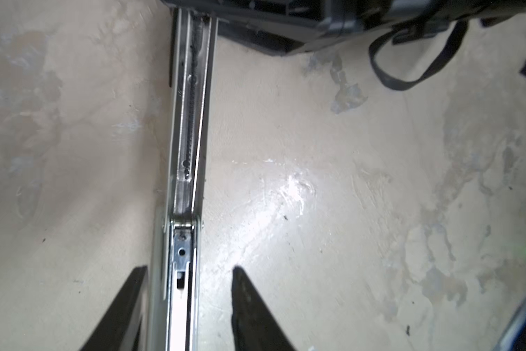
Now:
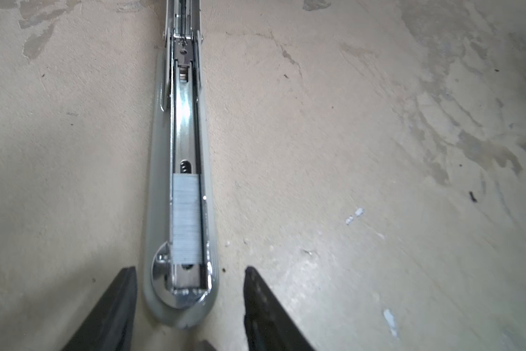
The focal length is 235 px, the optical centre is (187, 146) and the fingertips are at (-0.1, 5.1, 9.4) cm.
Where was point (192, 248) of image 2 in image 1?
out of view
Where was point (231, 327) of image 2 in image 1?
out of view
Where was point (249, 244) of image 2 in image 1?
out of view
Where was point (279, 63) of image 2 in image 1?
[283, 201]
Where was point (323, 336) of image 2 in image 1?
out of view
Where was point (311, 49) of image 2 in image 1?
[322, 177]
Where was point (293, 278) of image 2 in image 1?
out of view
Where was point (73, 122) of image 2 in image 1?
[80, 289]
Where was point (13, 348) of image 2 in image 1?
out of view
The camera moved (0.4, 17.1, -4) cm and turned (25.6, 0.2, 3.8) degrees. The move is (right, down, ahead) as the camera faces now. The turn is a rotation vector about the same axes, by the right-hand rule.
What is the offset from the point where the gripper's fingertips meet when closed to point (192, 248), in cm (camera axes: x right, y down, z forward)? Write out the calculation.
Match in image 1: out of view, so can't triangulate
Depth ≈ 9.7 cm
Right of the camera ≈ 0.2 cm
Down from the camera ≈ 3.9 cm
Offset = (right, down, depth) - fingertips = (0.2, 3.9, 9.7) - (-0.1, 5.1, 9.4) = (0.3, -1.2, 0.3) cm
Between the fingers? maybe
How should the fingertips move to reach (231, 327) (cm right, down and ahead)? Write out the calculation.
Match in image 1: out of view, so can't triangulate
Depth ≈ 11.0 cm
Right of the camera ≈ 2.1 cm
Down from the camera ≈ 7.9 cm
Offset = (right, down, depth) - fingertips = (2.1, 7.9, 11.0) - (-0.1, 5.1, 9.4) = (2.2, 2.8, 1.6) cm
Between the fingers? no
